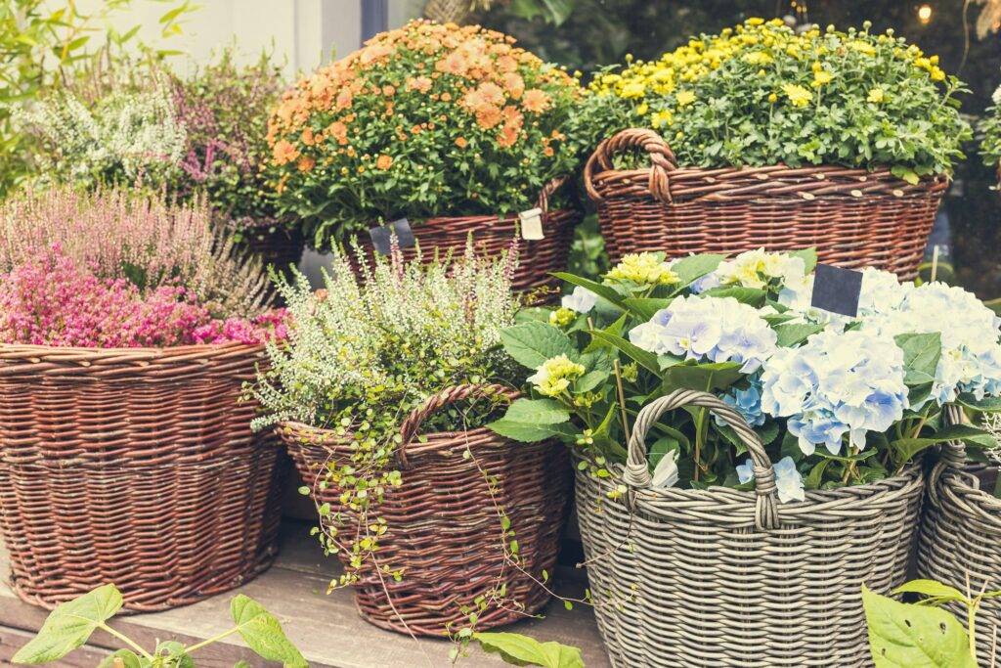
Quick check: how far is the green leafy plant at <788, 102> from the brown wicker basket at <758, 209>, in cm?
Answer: 14.3 cm
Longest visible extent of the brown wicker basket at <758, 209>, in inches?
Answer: 17.0 in
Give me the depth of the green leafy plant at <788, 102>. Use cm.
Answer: 169.6 cm
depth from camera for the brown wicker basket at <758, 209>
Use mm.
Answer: 1677 mm
